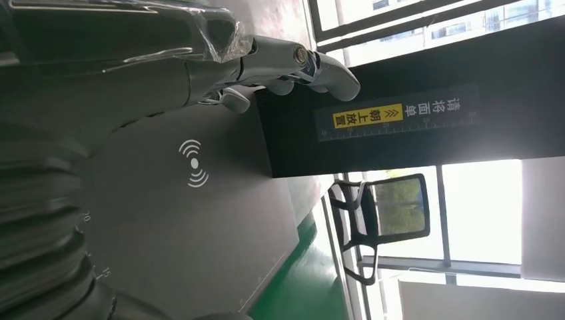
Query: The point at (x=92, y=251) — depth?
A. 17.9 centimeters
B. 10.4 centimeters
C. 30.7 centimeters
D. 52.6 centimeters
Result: A
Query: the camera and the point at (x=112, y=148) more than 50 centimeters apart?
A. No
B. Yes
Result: A
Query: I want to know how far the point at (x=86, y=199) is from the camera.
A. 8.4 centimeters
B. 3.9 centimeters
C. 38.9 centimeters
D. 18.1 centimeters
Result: D
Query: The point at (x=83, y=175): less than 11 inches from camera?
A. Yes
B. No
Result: A
